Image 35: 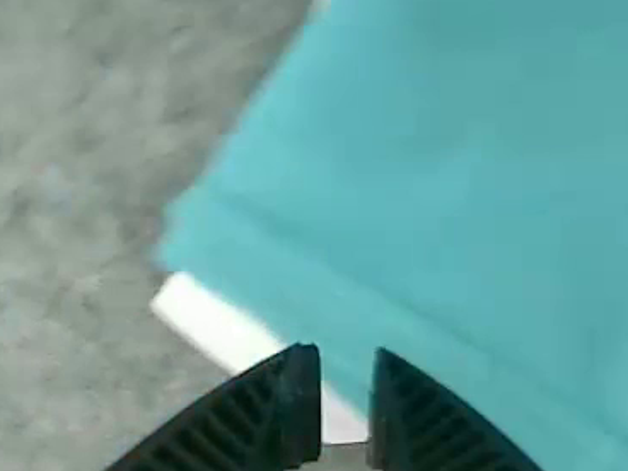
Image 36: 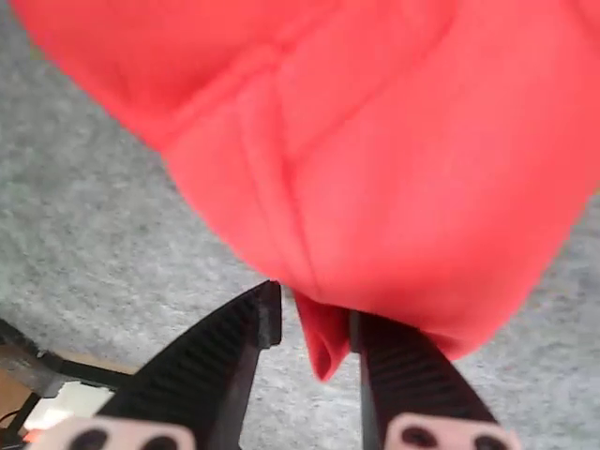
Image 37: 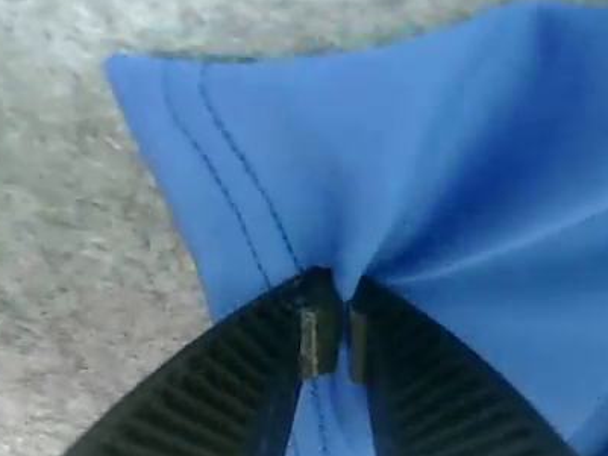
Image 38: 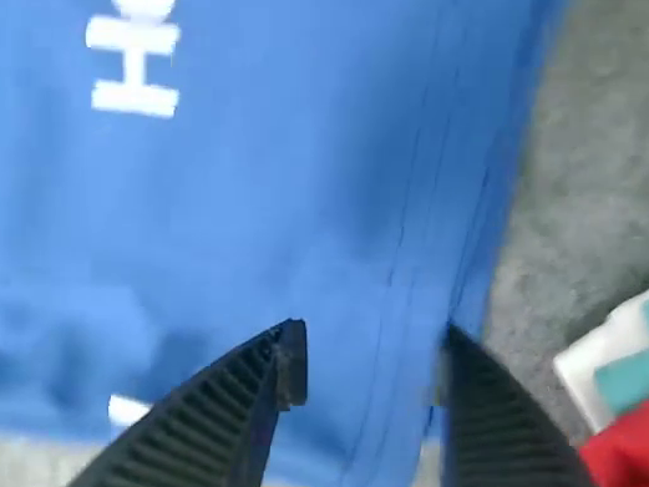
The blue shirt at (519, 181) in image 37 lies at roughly 9.4 centimetres from the camera.
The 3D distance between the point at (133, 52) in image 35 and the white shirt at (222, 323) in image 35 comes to 7.4 centimetres.
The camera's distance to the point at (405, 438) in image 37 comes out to 9.0 centimetres.
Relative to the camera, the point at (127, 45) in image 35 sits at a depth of 20.5 centimetres.
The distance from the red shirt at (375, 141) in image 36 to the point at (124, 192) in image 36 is 7.0 centimetres.
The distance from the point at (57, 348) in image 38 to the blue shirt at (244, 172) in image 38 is 8.1 centimetres.
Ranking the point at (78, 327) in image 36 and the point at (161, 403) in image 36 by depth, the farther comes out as the point at (78, 327) in image 36.
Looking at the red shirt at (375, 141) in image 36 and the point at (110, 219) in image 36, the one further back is the point at (110, 219) in image 36.
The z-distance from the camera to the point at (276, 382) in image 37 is 10.4 centimetres.
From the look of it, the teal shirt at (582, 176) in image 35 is 18.2 centimetres from the camera.
